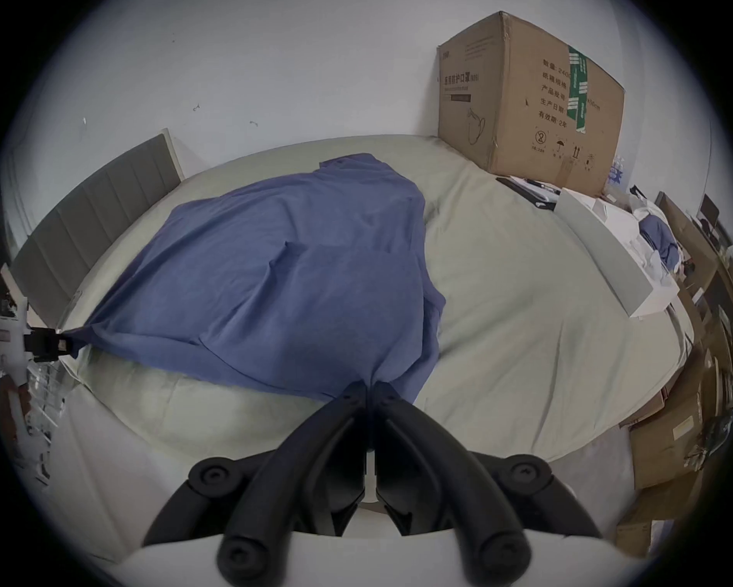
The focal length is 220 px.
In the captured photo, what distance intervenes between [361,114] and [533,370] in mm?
1149

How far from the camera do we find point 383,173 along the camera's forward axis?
1.334 ft

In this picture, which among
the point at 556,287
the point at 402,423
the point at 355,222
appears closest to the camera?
the point at 402,423

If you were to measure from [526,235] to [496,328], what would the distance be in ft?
0.660

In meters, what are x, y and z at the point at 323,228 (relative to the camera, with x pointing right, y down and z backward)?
(-0.060, -0.091, -0.294)

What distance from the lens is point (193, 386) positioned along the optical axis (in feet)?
0.497

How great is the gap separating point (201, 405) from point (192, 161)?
1.464m

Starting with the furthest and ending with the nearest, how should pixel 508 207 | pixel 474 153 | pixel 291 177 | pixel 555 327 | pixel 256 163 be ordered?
pixel 256 163, pixel 474 153, pixel 291 177, pixel 508 207, pixel 555 327

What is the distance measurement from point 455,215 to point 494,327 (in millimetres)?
204

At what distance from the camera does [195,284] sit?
0.754 ft

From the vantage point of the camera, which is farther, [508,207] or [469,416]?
[508,207]

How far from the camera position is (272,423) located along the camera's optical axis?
0.448ft

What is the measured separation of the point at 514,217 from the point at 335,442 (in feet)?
1.347

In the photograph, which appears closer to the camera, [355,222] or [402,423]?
[402,423]

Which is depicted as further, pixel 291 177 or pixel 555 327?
pixel 291 177

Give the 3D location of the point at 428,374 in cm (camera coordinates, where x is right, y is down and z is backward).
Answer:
(4.7, 6.2, -15.7)

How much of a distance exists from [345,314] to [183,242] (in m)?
0.355

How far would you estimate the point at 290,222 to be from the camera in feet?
1.023

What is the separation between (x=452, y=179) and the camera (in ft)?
1.369

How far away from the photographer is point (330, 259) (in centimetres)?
22.7

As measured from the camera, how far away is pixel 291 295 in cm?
20.1

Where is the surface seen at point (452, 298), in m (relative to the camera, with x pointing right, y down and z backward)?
(0.084, 0.005, -0.206)

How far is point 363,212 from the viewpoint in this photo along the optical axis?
1.030 feet
